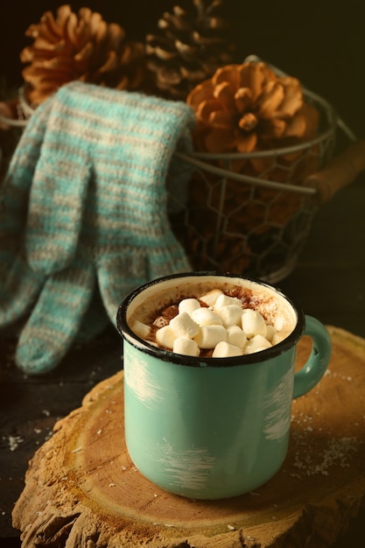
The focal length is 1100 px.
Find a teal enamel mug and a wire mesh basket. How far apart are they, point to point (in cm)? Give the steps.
Teal enamel mug: pixel (213, 393), depth: about 49.6 cm
Wire mesh basket: pixel (253, 204), depth: about 70.7 cm
Gap across the image: about 10.4 cm
Depth gap = 70.7 - 49.6 = 21.1 cm
Distance = sqrt(gap across the image^2 + depth gap^2) = sqrt(10.4^2 + 21.1^2) = 23.5 cm
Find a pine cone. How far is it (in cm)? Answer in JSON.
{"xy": [249, 110], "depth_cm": 68.8}
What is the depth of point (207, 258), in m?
0.72
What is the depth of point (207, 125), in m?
0.68
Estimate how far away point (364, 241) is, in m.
0.84
